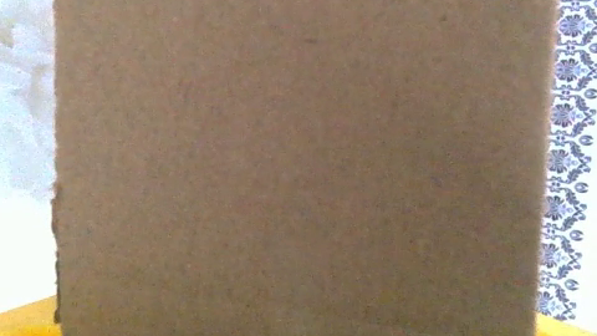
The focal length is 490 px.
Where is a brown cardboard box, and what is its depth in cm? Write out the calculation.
Position in the image: (305, 6)
Edges: (57, 118), (545, 118)
Apparent span = 545 - 57 = 488 px
True span: about 5.4 cm
Depth = focal length * true span / apparent span = 490 * 5.4 / 488 = 5.4 cm
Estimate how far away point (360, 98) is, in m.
0.053
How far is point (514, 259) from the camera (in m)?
0.052
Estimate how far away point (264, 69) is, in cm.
5.4
